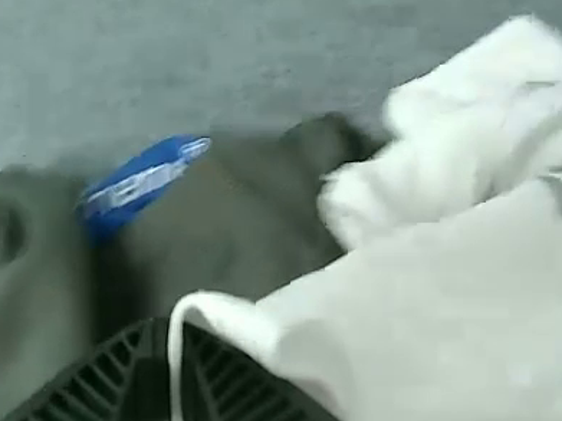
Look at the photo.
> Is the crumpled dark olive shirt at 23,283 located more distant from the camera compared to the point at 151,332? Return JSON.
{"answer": true}
